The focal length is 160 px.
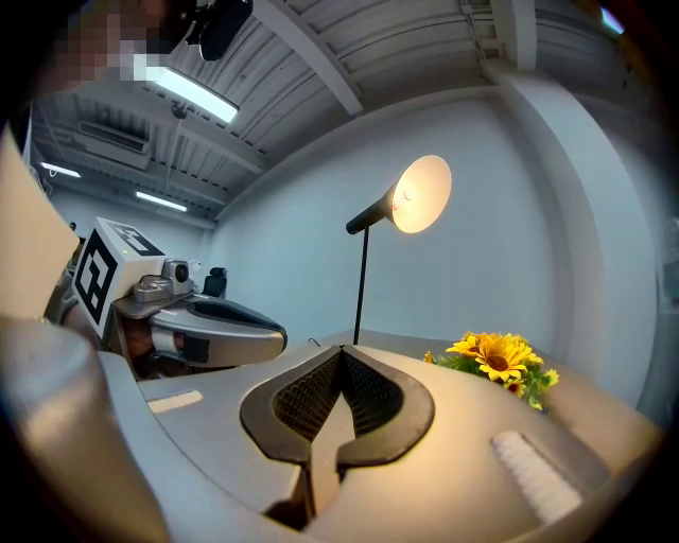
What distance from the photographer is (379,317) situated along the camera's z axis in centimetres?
104.4

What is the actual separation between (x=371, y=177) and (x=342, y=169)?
1.216 feet

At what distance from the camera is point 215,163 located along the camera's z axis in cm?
220.1

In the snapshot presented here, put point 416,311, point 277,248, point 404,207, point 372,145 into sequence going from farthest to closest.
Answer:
point 277,248, point 372,145, point 416,311, point 404,207

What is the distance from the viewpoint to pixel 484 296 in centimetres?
73.4

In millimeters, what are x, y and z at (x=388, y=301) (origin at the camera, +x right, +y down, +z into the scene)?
(319, 221, 1027)

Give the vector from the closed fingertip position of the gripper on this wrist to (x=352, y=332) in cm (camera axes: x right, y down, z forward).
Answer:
(7.7, 32.1, 78.8)

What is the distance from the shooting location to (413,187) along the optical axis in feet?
0.880

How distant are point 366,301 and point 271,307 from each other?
1132 mm

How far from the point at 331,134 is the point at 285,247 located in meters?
1.386

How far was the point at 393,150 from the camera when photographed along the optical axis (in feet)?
3.808

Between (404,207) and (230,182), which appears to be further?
(230,182)

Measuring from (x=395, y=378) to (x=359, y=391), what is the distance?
3.1cm

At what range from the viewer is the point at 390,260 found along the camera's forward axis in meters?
1.063

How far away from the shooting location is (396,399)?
0.052 meters

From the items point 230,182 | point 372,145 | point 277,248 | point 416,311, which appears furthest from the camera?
point 230,182

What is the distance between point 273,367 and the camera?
0.065 meters

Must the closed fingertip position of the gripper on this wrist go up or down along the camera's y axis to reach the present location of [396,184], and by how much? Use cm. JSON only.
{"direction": "up", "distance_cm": 20.1}

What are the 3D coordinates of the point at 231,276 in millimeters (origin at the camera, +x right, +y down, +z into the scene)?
(-1835, 131, 2395)

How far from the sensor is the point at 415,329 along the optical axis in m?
0.911

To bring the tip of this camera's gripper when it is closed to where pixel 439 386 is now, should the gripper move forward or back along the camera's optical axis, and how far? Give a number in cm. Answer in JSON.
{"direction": "back", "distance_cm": 5.6}

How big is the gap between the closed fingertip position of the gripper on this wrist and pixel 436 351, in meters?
0.728

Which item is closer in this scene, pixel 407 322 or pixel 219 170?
pixel 407 322

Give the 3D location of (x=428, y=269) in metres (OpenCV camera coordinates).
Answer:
(0.545, 0.009, 0.928)

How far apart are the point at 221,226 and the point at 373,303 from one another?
381.2cm

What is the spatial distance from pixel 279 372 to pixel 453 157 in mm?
1500

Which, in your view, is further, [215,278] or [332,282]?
[215,278]
